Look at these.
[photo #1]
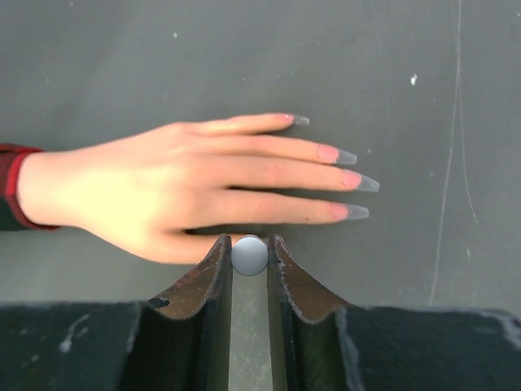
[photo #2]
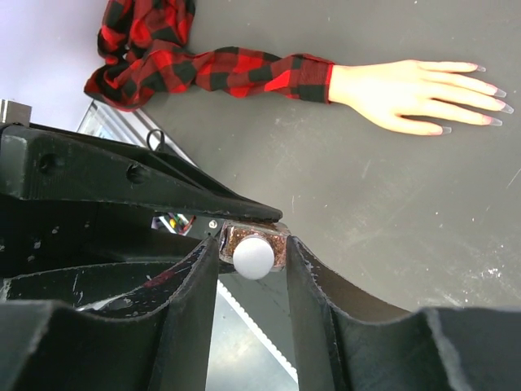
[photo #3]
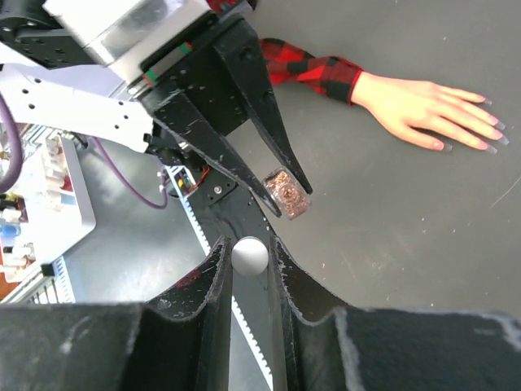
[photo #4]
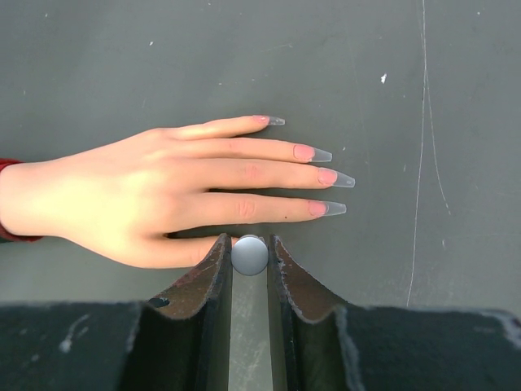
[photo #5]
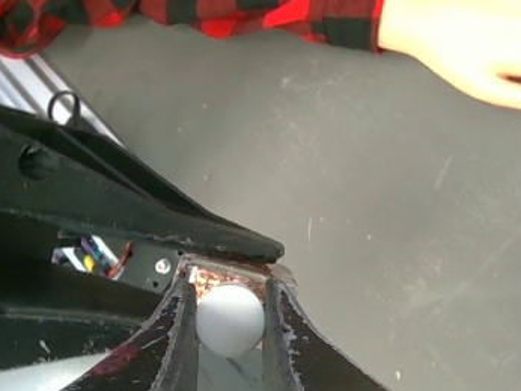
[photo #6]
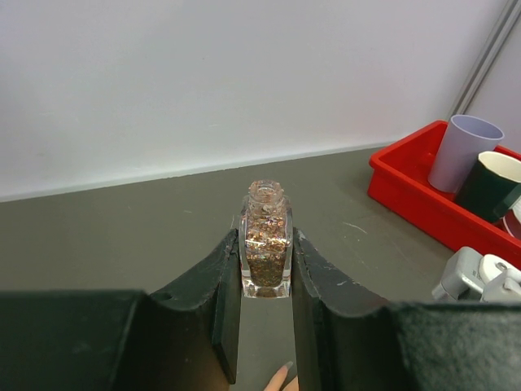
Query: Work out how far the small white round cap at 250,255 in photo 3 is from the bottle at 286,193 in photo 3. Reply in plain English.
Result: ~3.5 inches
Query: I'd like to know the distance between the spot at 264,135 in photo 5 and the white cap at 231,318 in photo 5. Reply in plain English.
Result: About 15.4 inches, straight-line.
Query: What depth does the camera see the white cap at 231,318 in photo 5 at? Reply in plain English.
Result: 5.1 inches from the camera.
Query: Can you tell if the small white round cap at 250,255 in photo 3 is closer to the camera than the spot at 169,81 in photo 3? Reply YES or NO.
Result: YES
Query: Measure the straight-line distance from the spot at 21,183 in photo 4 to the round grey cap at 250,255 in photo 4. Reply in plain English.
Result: Best guess: 6.2 inches.
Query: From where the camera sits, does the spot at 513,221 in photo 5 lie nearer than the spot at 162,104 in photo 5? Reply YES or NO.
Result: YES
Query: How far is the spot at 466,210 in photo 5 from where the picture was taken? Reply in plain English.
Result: 17.4 inches, roughly.
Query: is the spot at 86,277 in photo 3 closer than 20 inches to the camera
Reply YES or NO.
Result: NO
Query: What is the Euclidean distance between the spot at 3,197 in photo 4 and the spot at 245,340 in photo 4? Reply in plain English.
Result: Estimated: 7.3 inches.
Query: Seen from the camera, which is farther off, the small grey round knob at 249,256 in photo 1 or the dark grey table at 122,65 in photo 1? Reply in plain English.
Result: Probably the dark grey table.
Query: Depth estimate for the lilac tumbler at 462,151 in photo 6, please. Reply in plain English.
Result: Around 21.4 inches.
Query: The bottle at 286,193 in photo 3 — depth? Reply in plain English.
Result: That's 8.2 inches.
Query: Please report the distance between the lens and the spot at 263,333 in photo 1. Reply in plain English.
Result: Roughly 7.3 inches.
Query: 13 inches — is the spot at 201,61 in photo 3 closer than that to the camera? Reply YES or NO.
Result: YES
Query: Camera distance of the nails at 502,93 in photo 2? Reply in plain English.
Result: Roughly 14.4 inches.
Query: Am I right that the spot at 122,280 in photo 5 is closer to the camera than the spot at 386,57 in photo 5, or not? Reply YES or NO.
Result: NO
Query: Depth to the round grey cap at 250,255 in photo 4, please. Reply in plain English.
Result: I'd estimate 4.5 inches.
